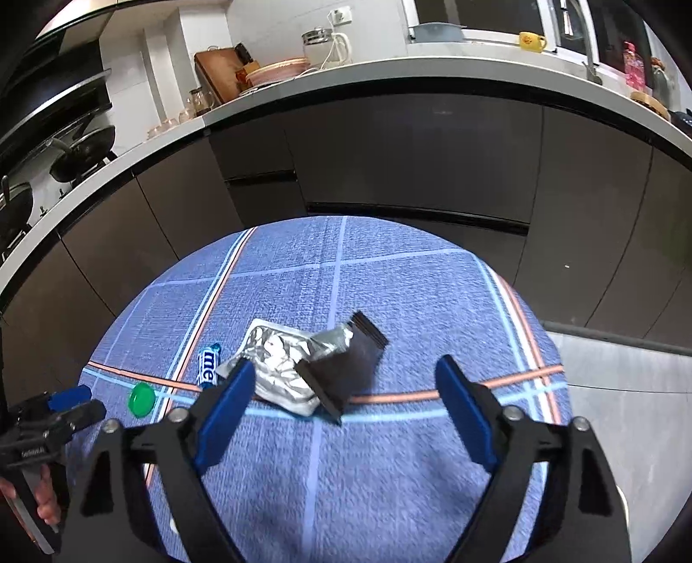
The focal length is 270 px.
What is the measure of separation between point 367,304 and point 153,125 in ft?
5.017

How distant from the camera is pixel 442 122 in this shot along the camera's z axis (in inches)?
18.95

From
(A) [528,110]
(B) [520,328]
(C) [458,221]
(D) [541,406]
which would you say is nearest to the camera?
(D) [541,406]

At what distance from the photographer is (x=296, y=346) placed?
0.204 meters

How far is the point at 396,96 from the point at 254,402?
2.061 feet

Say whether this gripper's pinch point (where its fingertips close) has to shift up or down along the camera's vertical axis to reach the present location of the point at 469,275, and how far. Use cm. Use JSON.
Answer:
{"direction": "up", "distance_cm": 5.0}

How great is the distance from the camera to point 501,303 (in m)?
0.205

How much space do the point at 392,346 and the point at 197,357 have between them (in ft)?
0.608

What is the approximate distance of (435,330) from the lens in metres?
0.204

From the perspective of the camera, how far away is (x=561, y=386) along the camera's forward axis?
13.8cm

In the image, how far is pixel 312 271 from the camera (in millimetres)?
288

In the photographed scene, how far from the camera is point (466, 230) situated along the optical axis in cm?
65.1

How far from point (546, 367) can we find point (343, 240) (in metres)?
0.257

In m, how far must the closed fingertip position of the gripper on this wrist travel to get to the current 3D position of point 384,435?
0.067

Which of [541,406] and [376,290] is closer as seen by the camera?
[541,406]

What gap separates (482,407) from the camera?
2.84 inches

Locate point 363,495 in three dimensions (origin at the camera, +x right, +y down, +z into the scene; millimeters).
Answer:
(10, 124, 124)

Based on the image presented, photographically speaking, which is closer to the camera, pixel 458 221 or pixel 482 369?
pixel 482 369

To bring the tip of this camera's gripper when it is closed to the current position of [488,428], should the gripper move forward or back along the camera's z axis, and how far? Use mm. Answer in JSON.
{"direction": "back", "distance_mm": 65}

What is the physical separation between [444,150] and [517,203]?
0.723 feet

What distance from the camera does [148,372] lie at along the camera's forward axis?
0.716 feet

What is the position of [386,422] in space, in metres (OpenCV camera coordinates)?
(0.026, 0.088, 0.159)

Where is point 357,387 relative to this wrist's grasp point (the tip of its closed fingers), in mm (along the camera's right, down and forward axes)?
(5, 25, 29)

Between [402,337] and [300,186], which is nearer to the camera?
[402,337]

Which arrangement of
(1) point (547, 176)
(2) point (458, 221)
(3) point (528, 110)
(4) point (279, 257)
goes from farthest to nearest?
(2) point (458, 221)
(1) point (547, 176)
(3) point (528, 110)
(4) point (279, 257)

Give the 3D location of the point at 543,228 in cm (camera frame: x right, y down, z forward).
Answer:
(49.9, -15.4, 53.0)

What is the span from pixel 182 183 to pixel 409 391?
3.082ft
